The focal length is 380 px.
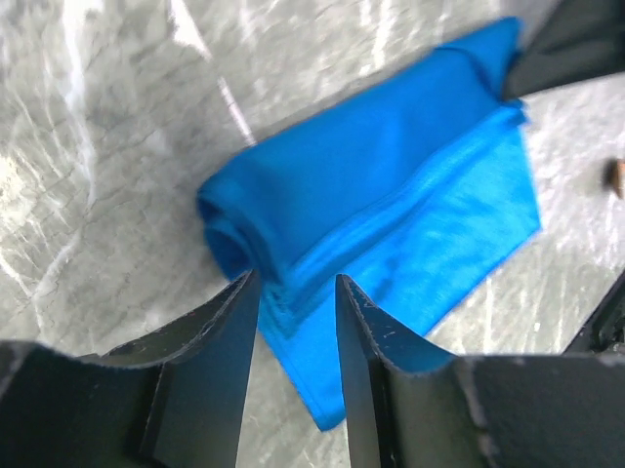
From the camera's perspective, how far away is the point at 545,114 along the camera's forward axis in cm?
31.1

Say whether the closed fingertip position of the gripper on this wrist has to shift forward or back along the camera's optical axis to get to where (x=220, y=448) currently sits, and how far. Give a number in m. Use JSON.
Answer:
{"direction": "back", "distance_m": 0.058}

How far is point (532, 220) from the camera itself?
1.039 ft

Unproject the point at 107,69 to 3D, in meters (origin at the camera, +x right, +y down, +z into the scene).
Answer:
(-0.078, -0.064, 0.145)

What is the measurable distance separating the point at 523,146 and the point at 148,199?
0.272 m

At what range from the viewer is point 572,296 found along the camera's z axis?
40.1 cm

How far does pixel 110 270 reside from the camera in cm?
15.9

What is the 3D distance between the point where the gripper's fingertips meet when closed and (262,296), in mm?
46

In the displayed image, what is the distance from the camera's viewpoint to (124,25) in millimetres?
146

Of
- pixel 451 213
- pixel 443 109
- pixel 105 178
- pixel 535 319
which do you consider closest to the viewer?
pixel 105 178

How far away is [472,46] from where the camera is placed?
0.234m

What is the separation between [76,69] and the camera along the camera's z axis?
14.0 cm

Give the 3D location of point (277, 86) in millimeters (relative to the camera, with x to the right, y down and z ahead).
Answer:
(-16, -72, 183)

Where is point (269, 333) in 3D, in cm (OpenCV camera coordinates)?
(-2.2, 5.1, 19.9)

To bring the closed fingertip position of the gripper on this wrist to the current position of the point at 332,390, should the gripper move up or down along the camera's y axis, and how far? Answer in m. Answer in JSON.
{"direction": "down", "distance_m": 0.075}

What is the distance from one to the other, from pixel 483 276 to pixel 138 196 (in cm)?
24.9

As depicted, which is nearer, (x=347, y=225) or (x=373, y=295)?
(x=347, y=225)

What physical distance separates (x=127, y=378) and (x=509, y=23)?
29.6cm

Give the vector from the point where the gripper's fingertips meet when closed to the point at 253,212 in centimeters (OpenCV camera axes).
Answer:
(-2.0, -2.9, 2.1)

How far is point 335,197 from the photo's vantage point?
19.8 cm

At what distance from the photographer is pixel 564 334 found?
1.337 feet

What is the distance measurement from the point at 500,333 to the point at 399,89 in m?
0.239

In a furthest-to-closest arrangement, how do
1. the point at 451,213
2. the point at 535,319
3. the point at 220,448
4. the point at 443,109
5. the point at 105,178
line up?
1. the point at 535,319
2. the point at 451,213
3. the point at 443,109
4. the point at 105,178
5. the point at 220,448

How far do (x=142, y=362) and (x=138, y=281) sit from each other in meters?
0.110

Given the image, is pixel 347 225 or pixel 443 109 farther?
pixel 443 109

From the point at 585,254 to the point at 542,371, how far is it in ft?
1.490

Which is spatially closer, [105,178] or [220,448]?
[220,448]
